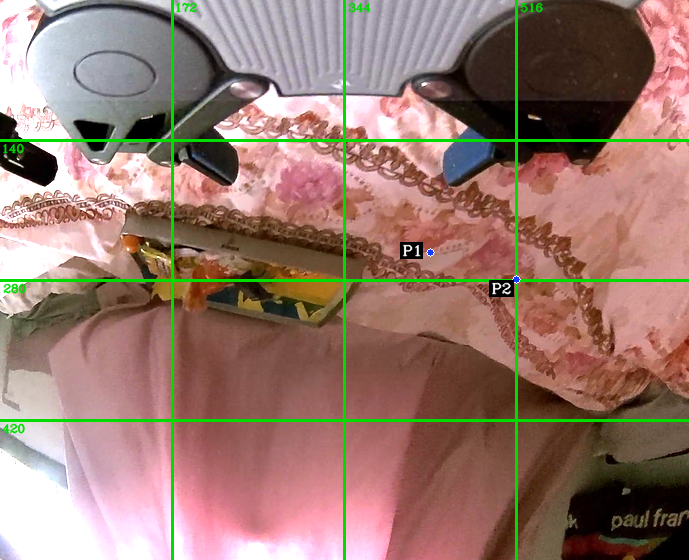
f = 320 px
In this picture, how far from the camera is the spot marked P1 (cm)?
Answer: 43.6 centimeters
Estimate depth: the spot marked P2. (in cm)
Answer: 44.7 centimeters
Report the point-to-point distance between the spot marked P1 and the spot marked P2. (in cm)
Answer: 15.2 centimeters
